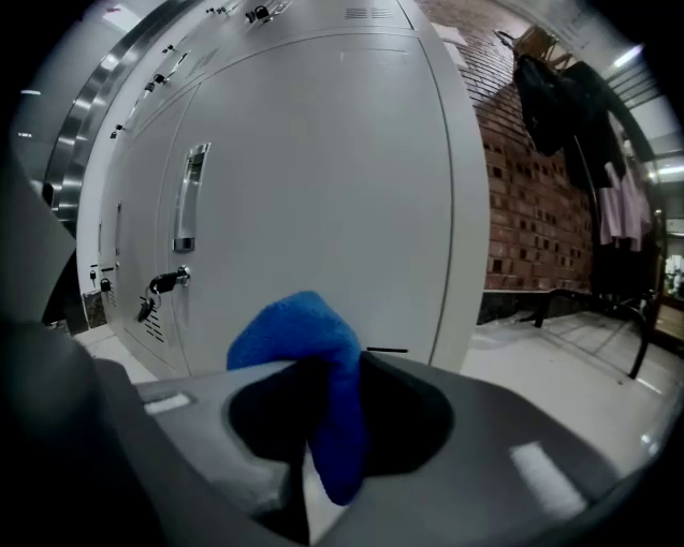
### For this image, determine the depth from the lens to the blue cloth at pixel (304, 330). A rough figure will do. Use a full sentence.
The blue cloth at pixel (304, 330) is at a depth of 8 cm.

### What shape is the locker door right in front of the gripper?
It is a rectangle with rounded corners, though the lens makes its edges look curved.

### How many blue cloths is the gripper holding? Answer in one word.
One

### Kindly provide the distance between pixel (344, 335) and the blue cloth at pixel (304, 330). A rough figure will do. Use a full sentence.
The segment joining pixel (344, 335) and the blue cloth at pixel (304, 330) has a length of 2 cm.

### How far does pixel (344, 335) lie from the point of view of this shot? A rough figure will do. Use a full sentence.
From the lens, pixel (344, 335) is about 9 cm away.

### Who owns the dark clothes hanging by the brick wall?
The photo can't tell me who owns those clothes.

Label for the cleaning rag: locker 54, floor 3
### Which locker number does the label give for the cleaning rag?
Locker 54

